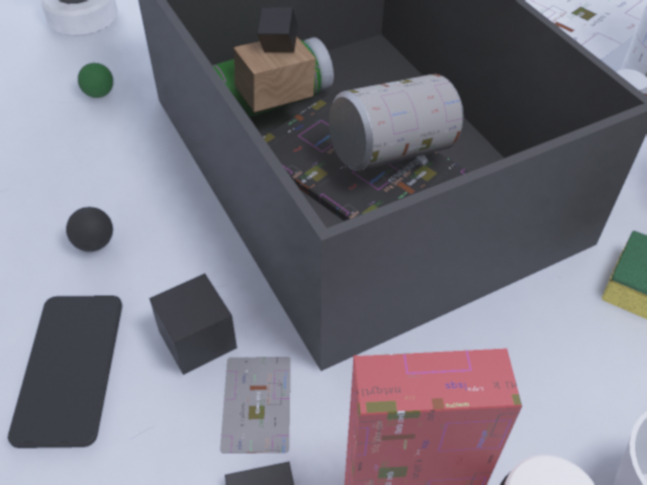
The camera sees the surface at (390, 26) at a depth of 35.4 in.
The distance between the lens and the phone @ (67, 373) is 23.8 in.
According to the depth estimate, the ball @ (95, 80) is 32.1 in from the camera.
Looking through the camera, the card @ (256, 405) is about 23.4 in away.
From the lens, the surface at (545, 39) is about 25.9 in away.
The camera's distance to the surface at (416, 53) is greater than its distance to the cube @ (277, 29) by 6.7 in.
